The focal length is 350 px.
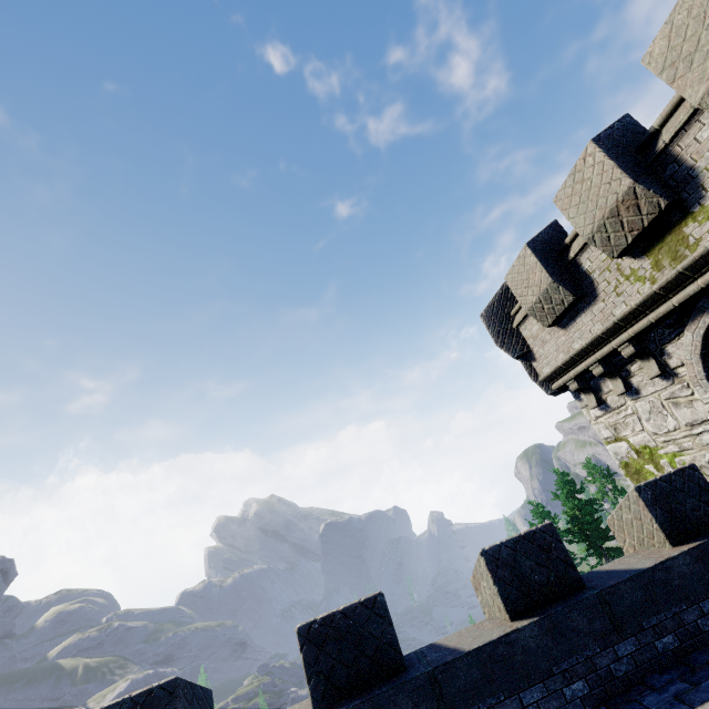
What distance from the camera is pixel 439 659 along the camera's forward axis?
16.0ft

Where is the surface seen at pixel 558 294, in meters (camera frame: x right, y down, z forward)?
(4.76, -1.41, 8.26)

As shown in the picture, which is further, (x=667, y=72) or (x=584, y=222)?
(x=584, y=222)

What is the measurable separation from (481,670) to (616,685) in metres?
1.80

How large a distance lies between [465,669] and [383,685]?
1.12 meters

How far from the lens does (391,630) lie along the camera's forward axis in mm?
5117

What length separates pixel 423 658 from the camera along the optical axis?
513 cm

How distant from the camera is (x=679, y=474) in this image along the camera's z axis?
6.24 m

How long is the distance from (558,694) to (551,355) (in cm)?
718

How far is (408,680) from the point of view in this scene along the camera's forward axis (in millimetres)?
4664

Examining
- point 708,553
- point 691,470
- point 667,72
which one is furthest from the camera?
point 691,470

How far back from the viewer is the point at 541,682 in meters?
4.70

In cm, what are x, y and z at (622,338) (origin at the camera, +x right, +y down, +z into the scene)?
(568, -34, 753)

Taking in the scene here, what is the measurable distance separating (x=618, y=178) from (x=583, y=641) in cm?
723

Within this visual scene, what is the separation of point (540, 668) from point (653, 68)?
28.4ft

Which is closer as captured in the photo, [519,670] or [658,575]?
[519,670]

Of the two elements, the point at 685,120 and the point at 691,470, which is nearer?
the point at 685,120

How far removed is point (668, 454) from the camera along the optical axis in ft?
25.2

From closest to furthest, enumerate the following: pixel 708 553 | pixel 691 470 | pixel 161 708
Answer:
pixel 161 708, pixel 708 553, pixel 691 470

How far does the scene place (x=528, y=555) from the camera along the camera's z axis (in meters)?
5.61

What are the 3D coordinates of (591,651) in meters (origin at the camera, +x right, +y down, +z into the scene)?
(3.24, 4.08, 4.86)

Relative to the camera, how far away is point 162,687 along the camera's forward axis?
4.77 metres

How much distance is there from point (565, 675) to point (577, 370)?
6.38 metres
